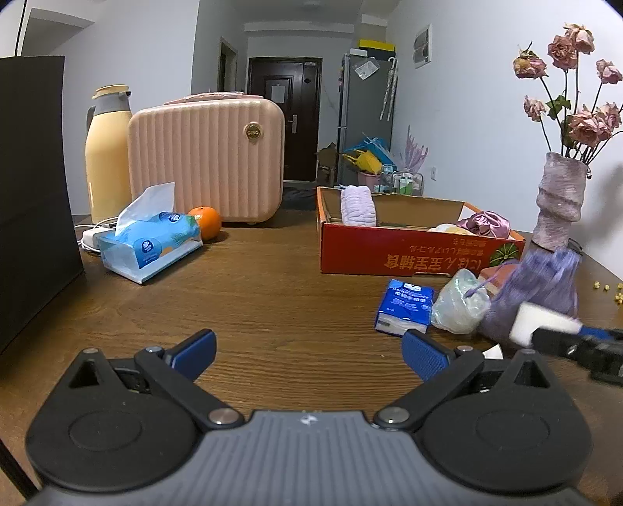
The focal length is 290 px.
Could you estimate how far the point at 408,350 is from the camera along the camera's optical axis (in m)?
0.128

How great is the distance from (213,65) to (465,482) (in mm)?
3542

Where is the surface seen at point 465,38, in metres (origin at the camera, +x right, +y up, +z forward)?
(0.896, 1.273, 1.127)

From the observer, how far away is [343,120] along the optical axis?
9.020ft

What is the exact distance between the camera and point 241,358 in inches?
9.41

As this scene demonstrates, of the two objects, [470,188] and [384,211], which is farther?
[470,188]

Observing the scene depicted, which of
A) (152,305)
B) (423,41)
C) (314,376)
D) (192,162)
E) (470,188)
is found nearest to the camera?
(314,376)

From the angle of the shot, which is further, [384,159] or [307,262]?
[384,159]

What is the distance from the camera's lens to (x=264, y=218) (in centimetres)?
52.7

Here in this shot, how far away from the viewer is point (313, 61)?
3.877m

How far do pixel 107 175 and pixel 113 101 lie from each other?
16.3cm

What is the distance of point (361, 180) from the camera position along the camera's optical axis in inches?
108.80

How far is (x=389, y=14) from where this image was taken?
248.6 cm

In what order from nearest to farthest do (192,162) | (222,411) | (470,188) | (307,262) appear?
(222,411) < (307,262) < (192,162) < (470,188)

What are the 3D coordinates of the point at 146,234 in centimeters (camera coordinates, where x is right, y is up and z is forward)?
(-21.3, 3.3, 33.6)

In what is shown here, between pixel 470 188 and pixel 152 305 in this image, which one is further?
pixel 470 188

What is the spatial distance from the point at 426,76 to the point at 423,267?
2.118 metres

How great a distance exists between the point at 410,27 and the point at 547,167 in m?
2.386

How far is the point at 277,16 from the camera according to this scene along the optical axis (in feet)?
10.312

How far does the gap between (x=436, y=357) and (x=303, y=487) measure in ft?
0.265

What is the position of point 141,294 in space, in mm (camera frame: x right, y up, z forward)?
(-205, -42, 310)

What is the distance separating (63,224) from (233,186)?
0.298m

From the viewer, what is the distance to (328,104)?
4.205m
